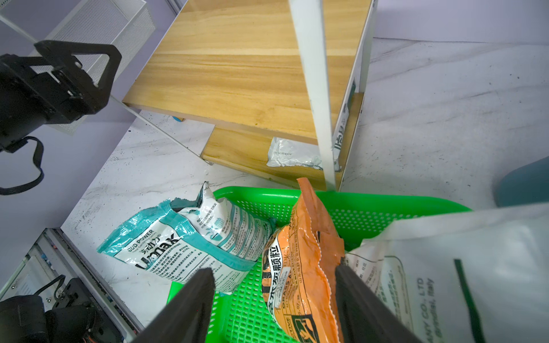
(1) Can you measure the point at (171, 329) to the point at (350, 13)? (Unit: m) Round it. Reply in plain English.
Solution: distance from the point at (171, 329) to the point at (350, 13) is roughly 0.26 m
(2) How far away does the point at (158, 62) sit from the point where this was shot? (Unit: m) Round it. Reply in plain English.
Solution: The z-distance from the camera to the point at (158, 62) is 0.27 m.
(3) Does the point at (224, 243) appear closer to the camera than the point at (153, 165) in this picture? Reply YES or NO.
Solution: YES
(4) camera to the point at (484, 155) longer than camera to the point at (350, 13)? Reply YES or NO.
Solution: YES
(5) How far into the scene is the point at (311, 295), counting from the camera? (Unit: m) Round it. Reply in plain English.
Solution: In camera coordinates, the point at (311, 295) has a depth of 0.16 m.
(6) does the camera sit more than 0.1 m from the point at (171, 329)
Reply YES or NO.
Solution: NO
